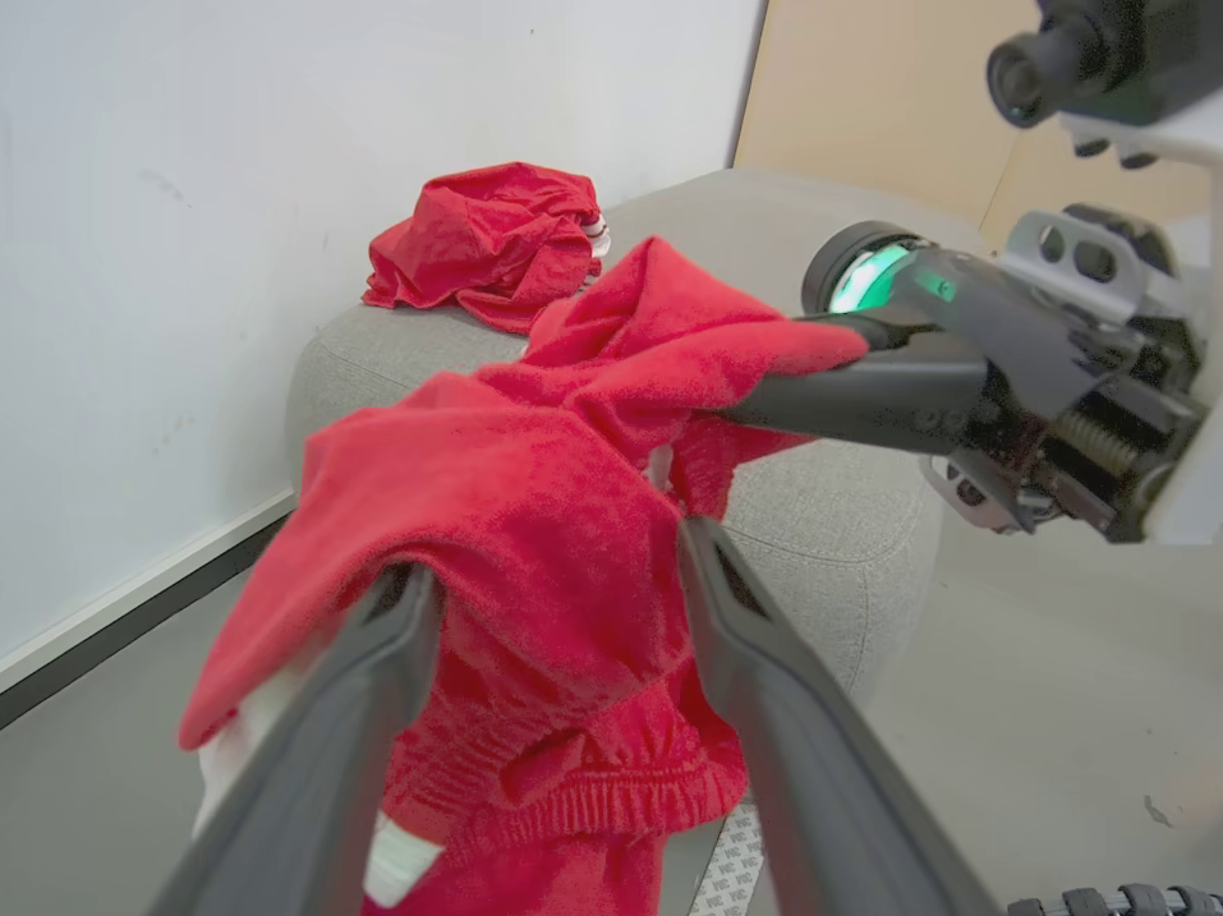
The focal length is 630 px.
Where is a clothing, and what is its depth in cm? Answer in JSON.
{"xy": [499, 245], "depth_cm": 50.6}
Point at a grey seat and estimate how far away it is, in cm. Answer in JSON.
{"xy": [833, 505], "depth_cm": 41.0}
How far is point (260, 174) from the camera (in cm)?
59.5
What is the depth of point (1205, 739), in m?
0.659
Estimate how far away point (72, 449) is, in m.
0.547
